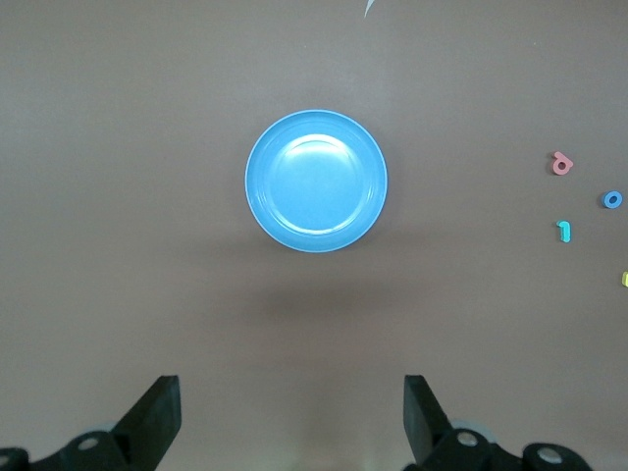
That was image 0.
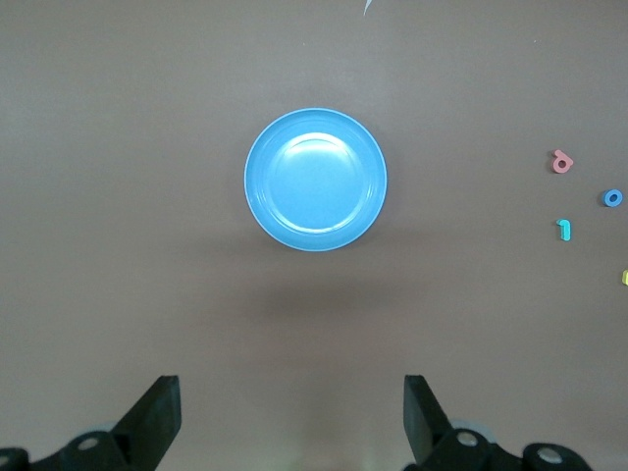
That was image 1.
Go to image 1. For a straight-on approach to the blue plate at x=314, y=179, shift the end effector 7 millimeters right and 113 millimeters up.
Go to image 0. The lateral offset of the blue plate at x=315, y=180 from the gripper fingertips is 9 millimeters right.
